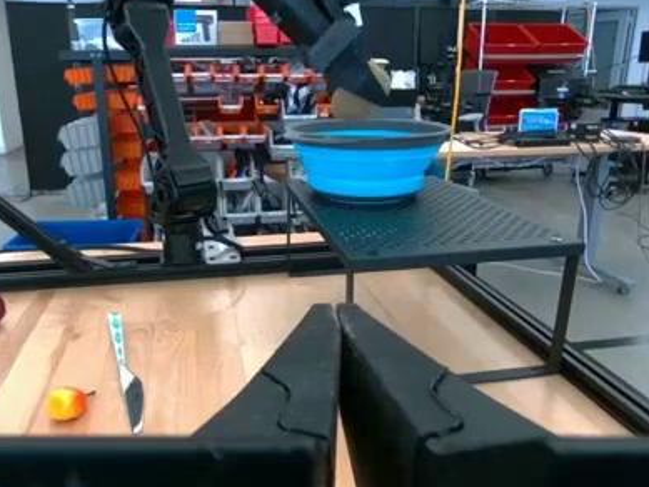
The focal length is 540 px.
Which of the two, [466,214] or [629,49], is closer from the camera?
[466,214]

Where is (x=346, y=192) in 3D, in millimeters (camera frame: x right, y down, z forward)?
(23, -58, 612)

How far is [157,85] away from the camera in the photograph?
72.6cm

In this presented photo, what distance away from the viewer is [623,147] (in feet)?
8.436

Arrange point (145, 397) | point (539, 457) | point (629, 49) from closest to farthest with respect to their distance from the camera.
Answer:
point (539, 457) < point (145, 397) < point (629, 49)

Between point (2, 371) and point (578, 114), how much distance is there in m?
3.020

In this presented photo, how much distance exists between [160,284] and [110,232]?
1.815 meters

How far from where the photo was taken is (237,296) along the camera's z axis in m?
0.706

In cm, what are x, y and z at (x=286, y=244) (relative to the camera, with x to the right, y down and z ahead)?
(-6.3, 0.1, 85.4)

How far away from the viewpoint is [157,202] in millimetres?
746

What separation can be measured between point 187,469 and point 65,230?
2.603 meters

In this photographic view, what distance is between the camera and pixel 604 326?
7.909 ft

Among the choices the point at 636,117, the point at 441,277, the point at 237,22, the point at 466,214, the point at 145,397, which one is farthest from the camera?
the point at 636,117

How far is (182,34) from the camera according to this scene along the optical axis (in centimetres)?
213.4

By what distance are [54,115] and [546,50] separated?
381.6 cm

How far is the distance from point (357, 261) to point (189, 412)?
0.653ft

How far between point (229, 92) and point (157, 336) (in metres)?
1.859

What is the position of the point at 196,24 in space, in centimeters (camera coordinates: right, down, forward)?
(-52.3, -89.0, 212.3)

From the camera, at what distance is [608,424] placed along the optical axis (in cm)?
47.1

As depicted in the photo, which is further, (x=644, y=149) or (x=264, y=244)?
(x=644, y=149)

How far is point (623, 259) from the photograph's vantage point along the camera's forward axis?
10.496 feet

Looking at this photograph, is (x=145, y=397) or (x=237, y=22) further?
(x=237, y=22)

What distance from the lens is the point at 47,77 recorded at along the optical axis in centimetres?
364.0
